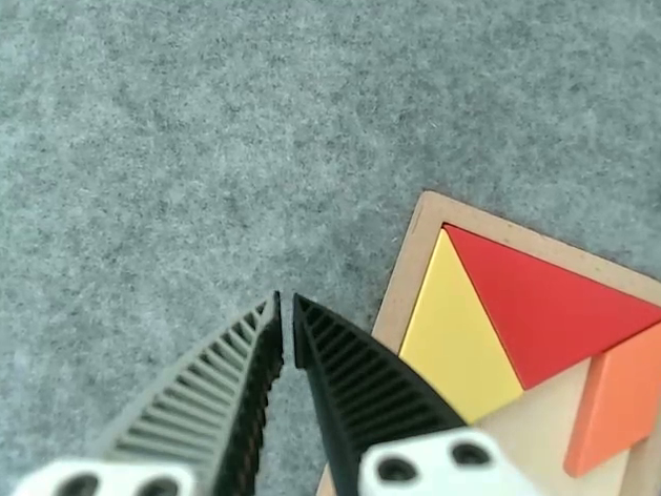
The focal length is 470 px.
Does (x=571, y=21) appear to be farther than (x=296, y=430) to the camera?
Yes

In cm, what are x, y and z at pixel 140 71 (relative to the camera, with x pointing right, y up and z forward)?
(-7.4, 6.9, 18.6)

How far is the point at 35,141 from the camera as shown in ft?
0.583

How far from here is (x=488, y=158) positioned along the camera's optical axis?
0.197 m

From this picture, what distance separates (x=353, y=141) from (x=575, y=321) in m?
0.110

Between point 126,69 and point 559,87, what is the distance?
7.04 inches

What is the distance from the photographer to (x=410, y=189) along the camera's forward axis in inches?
7.52

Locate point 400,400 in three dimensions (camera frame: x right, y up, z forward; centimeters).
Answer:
(1.3, -2.9, 8.9)

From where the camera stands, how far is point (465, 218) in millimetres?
186

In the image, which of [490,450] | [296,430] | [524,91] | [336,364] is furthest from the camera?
[524,91]

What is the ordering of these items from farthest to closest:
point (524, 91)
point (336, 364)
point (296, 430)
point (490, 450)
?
point (524, 91), point (296, 430), point (336, 364), point (490, 450)

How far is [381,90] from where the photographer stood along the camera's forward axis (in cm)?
19.6

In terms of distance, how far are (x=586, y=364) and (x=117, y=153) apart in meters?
0.197

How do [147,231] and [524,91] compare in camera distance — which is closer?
[147,231]

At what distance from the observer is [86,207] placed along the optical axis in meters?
0.176

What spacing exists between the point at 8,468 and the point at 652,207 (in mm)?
266

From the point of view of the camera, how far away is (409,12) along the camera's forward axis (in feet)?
0.665

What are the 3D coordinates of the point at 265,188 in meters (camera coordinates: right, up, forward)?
(-0.025, 0.023, 0.185)

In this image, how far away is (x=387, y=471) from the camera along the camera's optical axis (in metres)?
0.074

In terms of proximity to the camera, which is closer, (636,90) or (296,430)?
(296,430)

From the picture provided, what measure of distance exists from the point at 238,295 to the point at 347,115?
84 millimetres

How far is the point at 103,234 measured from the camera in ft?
0.573

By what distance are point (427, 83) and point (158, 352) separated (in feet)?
0.492
